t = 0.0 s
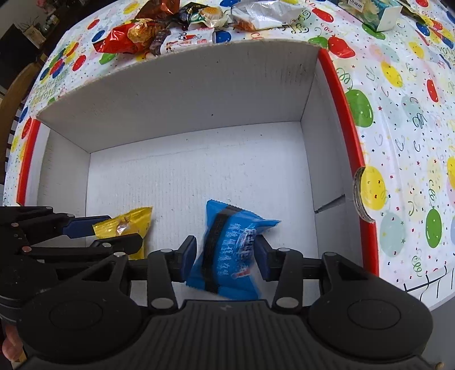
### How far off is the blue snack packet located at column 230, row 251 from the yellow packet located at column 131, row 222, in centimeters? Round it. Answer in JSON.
{"answer_cm": 10}

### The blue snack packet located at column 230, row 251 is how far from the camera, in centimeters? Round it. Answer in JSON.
{"answer_cm": 14}

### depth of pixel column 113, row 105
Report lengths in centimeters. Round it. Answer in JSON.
{"answer_cm": 17}

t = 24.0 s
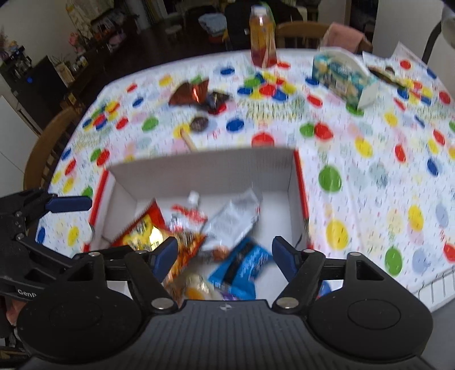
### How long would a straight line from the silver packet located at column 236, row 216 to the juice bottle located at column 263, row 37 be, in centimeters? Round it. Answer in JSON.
{"answer_cm": 46}

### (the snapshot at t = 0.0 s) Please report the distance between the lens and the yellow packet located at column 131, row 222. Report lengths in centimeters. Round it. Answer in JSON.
{"answer_cm": 18}

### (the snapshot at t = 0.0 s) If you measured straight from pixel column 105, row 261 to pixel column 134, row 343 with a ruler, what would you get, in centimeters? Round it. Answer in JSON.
{"answer_cm": 5}

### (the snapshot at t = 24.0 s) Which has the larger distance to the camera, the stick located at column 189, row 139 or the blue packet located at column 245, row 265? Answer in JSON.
{"answer": "stick"}

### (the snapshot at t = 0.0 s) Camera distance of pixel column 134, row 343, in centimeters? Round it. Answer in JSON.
{"answer_cm": 4}

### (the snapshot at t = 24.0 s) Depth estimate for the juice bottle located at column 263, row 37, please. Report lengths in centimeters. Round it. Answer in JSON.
{"answer_cm": 44}

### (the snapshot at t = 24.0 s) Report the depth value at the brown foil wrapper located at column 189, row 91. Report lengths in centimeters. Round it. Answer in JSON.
{"answer_cm": 45}

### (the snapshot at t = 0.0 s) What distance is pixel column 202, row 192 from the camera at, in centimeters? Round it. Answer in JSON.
{"answer_cm": 21}

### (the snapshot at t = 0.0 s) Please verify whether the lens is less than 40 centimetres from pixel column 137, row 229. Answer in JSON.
{"answer": true}

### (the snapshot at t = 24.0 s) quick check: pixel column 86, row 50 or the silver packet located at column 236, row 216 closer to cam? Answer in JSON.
{"answer": "silver packet located at column 236, row 216"}

